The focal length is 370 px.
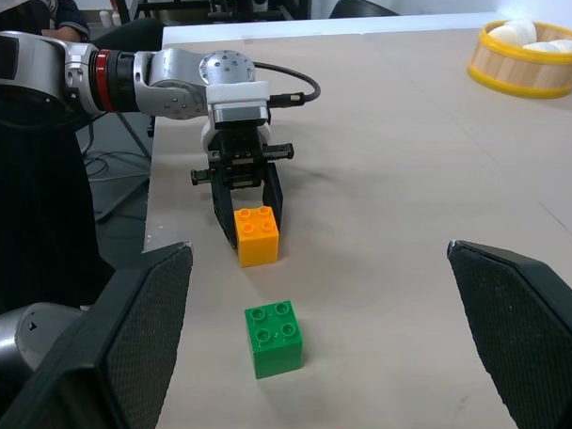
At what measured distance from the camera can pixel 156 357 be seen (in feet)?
0.237

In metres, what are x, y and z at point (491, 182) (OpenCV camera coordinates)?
(0.214, -0.034, 0.384)

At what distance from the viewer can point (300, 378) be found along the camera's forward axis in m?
0.231

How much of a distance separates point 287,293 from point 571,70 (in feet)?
1.786

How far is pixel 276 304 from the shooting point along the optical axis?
22.9 cm

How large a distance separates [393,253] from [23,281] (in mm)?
783

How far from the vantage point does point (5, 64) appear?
0.299 meters

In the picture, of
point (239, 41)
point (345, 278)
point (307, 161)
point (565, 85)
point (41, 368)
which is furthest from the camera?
point (239, 41)

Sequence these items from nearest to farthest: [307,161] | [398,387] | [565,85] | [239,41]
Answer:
1. [398,387]
2. [307,161]
3. [565,85]
4. [239,41]

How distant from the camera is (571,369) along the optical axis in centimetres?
6.0

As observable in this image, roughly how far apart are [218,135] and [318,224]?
117 mm

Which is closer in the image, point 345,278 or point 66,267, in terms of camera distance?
point 345,278

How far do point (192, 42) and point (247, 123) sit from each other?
51.0 cm

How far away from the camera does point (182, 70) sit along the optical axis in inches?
13.21

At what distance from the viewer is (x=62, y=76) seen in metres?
0.330

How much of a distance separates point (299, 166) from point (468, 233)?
0.177 meters

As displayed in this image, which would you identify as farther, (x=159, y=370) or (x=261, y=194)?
(x=261, y=194)

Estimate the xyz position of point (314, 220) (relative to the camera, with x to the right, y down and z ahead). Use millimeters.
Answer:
(26, 5, 338)

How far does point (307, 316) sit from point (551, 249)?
22.2 centimetres

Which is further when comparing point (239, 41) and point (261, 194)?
point (239, 41)

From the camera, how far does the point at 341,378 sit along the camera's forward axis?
23.1cm

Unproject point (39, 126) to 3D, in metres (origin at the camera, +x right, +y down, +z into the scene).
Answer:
(-0.239, -0.086, 0.357)

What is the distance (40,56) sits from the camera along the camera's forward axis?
315mm
